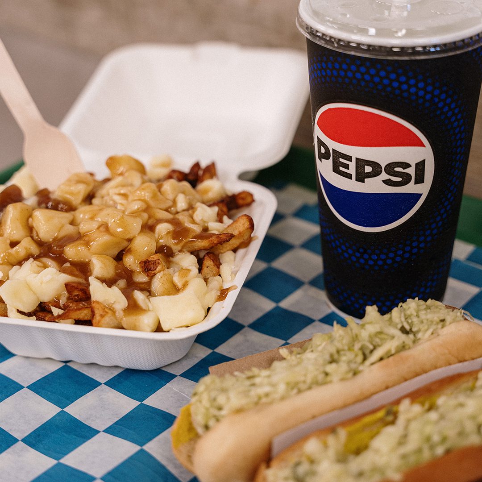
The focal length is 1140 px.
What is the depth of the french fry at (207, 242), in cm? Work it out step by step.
Edge pixels: (183, 245), (231, 238)
Actual size: about 2.5 cm
Size in the image = sqrt((231 - 183)^2 + (245 - 238)^2) = 49 px
Distance from the camera = focal length * actual size / size in the image = 1140 * 2.5 / 49 = 58.2 cm
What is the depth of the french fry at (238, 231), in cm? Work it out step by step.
Edge pixels: (245, 214), (219, 254)
Actual size: about 2.5 cm
Size in the image = sqrt((245 - 219)^2 + (254 - 214)^2) = 48 px
Distance from the camera = focal length * actual size / size in the image = 1140 * 2.5 / 48 = 59.4 cm
